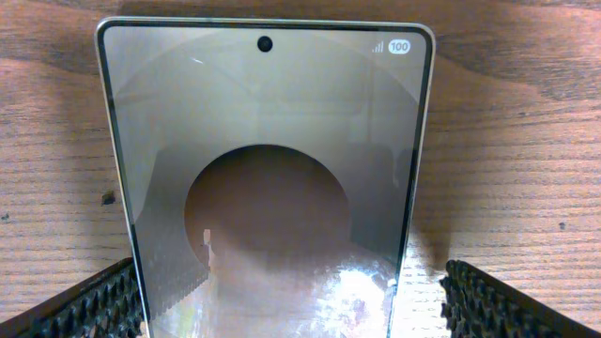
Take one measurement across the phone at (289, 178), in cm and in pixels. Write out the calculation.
Real size ≈ 8.3 cm
Edge pixels: (120, 176), (416, 181)
Apparent size = √((416 − 120)² + (181 − 176)²) = 296 px
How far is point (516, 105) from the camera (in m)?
0.085
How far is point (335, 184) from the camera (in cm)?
8.6
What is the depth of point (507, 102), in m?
0.085
